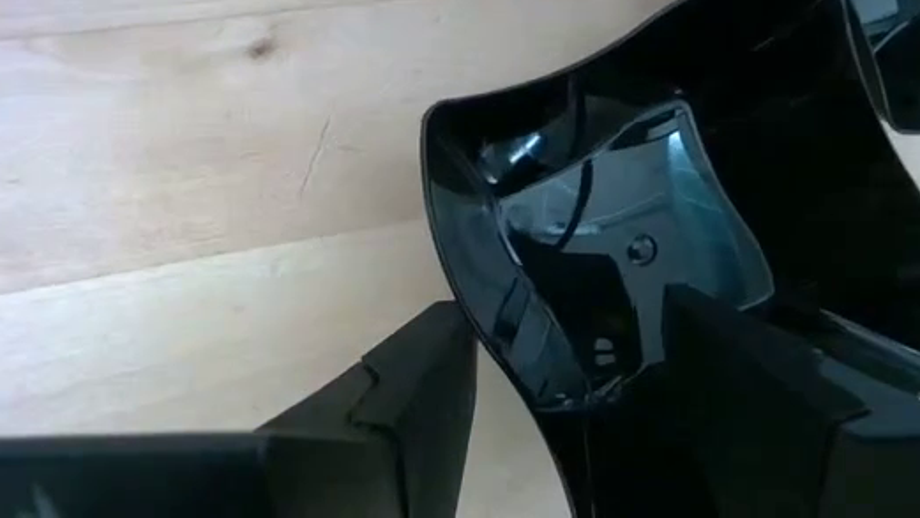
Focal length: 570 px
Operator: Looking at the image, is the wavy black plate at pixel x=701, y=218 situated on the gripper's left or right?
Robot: Right, that's it.
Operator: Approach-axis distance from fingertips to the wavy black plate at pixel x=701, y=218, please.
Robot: Roughly 1.0 inches ahead of the tips.
